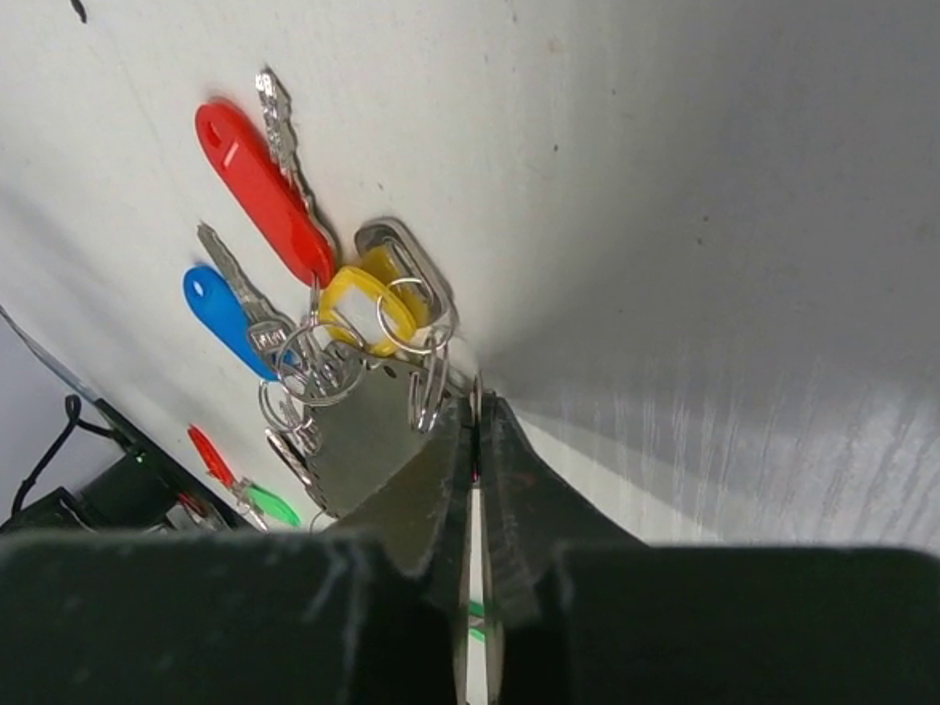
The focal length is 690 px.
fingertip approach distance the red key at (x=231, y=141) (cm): 5
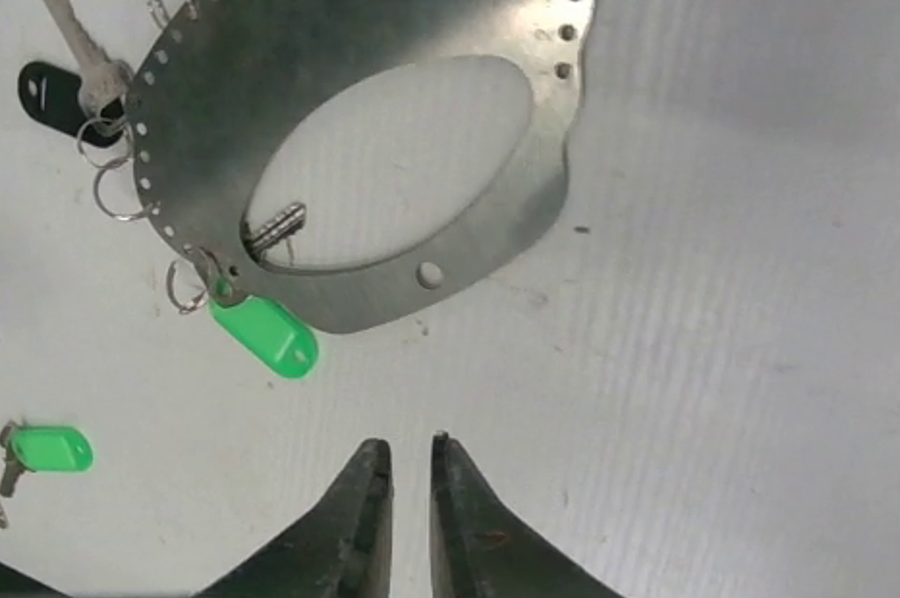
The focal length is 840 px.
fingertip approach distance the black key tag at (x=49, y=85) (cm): 18
